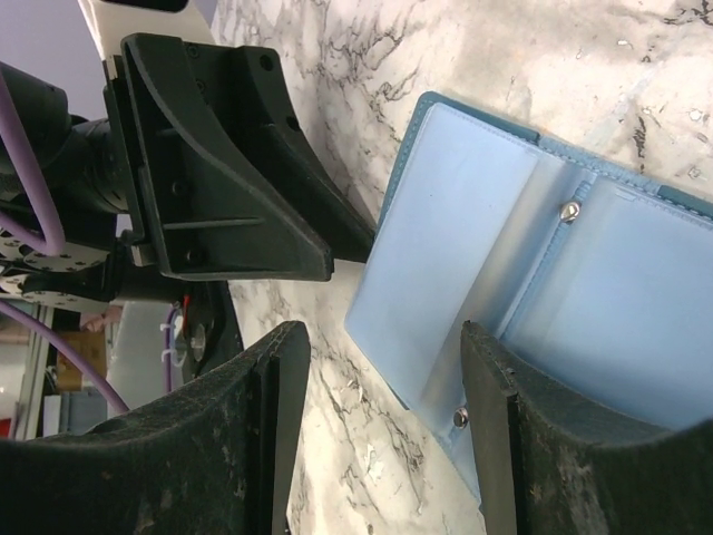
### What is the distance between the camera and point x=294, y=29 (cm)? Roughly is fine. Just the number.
33

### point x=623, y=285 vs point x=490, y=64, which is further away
point x=490, y=64

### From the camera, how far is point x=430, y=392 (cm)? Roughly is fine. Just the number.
16

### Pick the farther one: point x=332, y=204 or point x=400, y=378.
point x=332, y=204

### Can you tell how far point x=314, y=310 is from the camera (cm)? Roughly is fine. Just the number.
26

